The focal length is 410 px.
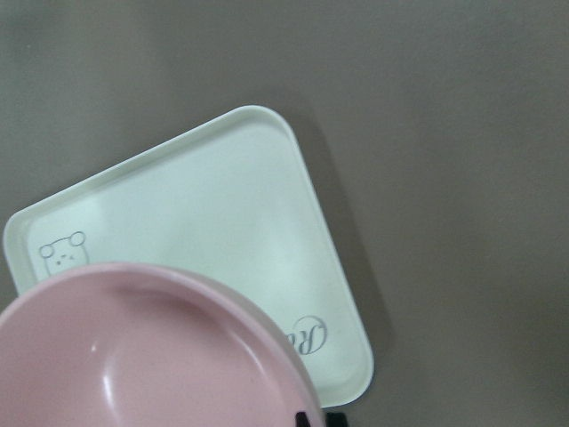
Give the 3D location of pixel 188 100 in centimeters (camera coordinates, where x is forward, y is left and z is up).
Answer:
(32.4, 7.6, 8.8)

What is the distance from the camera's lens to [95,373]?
21.0cm

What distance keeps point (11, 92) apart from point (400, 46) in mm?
360

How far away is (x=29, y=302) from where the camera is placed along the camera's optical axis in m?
0.185

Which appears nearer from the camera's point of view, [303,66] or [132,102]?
[303,66]

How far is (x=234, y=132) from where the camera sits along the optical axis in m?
0.312

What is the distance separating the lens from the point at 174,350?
0.205 metres

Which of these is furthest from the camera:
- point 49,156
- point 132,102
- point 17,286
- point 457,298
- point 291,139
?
point 17,286

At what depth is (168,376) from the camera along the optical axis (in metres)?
0.205

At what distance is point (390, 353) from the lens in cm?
28.8

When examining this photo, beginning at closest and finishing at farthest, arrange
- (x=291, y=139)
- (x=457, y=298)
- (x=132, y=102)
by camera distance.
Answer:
(x=457, y=298) < (x=291, y=139) < (x=132, y=102)

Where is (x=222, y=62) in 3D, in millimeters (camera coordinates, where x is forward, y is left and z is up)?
(310, 47, 113)

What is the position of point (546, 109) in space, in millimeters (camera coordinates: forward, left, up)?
(240, -153, 60)

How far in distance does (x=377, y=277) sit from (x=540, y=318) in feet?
0.332

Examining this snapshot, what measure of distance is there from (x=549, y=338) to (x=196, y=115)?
11.35 inches

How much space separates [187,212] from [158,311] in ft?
0.457

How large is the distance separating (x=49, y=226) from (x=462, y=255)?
363mm

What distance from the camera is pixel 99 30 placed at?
1.140ft

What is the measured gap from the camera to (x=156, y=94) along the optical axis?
334 mm

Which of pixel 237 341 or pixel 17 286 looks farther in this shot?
pixel 17 286

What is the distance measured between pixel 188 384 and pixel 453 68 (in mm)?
238

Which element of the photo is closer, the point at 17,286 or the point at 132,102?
the point at 132,102

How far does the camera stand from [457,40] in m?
0.253
